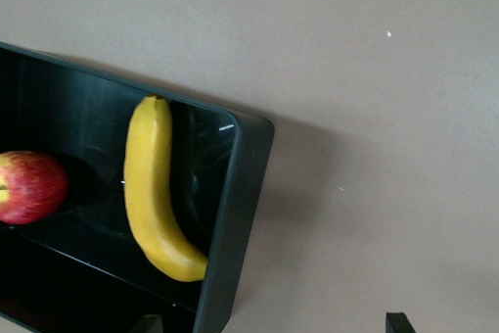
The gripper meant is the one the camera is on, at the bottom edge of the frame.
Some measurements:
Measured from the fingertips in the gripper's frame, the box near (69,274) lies 24.1 cm to the left, 7.1 cm down and 24.7 cm forward.
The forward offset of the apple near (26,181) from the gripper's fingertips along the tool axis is 21.8 cm.
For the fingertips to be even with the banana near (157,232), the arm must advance 19.6 cm.
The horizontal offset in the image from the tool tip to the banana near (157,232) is 12.3 cm to the left.
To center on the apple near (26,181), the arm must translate left.
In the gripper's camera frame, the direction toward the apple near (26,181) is up.
